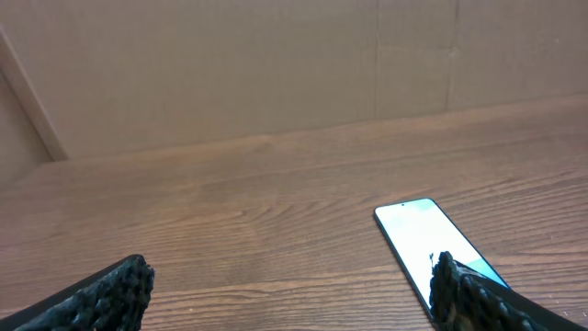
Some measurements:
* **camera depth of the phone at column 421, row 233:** 317 mm
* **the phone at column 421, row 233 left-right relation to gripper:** right
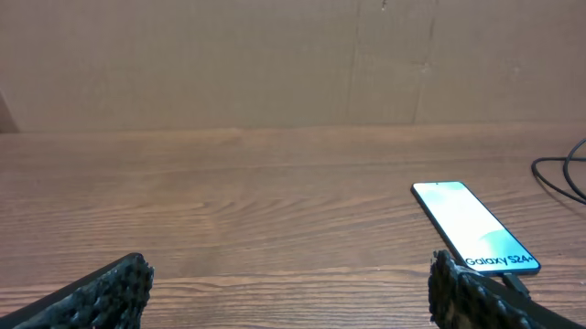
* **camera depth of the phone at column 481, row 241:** 326 mm
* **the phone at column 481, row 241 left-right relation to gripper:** right
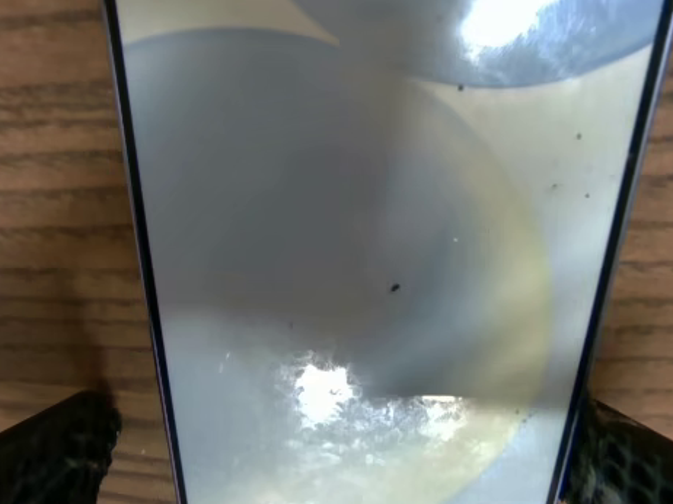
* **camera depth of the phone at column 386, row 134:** 72 mm
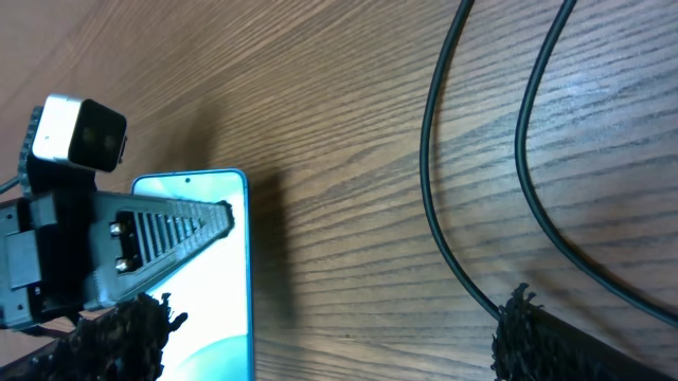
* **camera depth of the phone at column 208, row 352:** 205 mm
